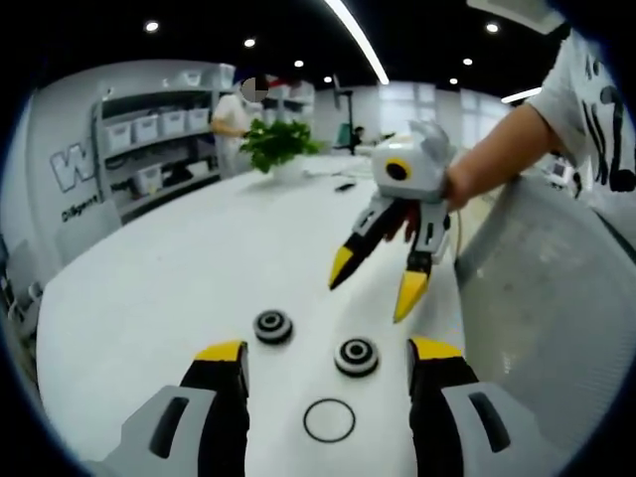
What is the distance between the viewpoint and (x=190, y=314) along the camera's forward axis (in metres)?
0.241

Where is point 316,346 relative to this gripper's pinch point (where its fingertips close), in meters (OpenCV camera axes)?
(-0.012, 0.049, 0.090)

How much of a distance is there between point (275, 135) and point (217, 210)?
0.370 metres

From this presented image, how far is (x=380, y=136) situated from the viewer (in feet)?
14.743

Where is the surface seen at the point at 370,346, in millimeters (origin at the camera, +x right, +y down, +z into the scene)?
(44, 97, 182)

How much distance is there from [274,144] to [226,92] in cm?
226.2

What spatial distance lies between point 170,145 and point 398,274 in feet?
9.812

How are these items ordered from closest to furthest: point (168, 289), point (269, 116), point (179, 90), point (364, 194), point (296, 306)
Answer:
point (296, 306)
point (168, 289)
point (364, 194)
point (179, 90)
point (269, 116)

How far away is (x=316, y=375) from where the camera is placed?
175mm

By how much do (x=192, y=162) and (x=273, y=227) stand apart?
9.118 ft

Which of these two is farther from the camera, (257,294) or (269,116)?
(269,116)

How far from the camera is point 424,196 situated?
19.7 cm

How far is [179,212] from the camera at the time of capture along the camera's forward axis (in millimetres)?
695

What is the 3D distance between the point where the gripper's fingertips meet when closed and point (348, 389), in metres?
0.088

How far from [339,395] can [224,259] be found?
12.24 inches

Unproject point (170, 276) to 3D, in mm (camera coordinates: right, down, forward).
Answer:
(-290, 61, 320)

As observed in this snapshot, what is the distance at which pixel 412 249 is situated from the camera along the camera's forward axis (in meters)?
0.192

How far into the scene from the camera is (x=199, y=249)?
40.8 centimetres

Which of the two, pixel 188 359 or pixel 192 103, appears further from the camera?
pixel 192 103

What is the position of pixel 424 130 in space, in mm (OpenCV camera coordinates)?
(97, -110, 166)

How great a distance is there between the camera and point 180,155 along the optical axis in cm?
217.0

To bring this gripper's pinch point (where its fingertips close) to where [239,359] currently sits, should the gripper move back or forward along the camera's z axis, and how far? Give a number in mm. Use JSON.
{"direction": "back", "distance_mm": 35}

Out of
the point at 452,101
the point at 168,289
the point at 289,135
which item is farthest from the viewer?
the point at 452,101

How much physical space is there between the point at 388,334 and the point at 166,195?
110.77 inches

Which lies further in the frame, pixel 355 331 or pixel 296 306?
pixel 296 306

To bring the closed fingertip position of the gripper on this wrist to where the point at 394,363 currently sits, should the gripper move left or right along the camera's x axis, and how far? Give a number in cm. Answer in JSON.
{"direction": "right", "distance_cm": 6.6}

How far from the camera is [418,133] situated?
17.3 centimetres
